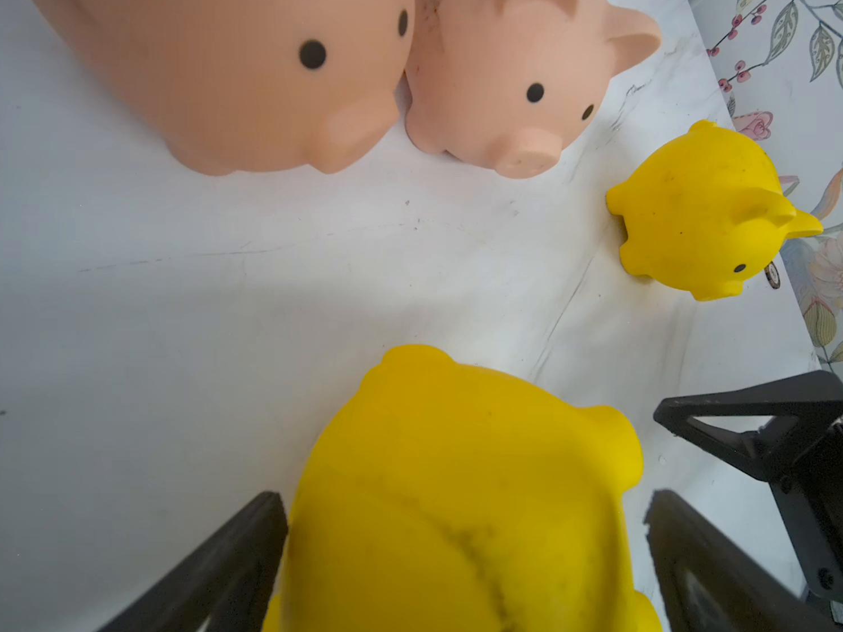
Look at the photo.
The left-right offset of the yellow piggy bank at (704, 207) with respect to the end effector is 155 mm right.
The left-right offset of the pink piggy bank at (256, 62) with respect to the end effector is 54 mm left.
Moving straight along its axis, the tool tip reaches the level of the yellow piggy bank at (704, 207) after 185 mm.
